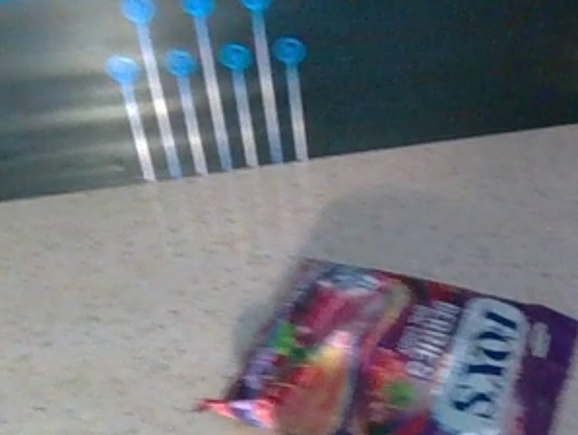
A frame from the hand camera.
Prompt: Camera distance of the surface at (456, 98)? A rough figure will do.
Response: About 558 millimetres.

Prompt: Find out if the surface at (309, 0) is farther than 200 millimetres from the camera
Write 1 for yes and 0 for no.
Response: 1

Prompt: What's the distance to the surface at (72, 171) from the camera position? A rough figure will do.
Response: The depth is 565 millimetres.

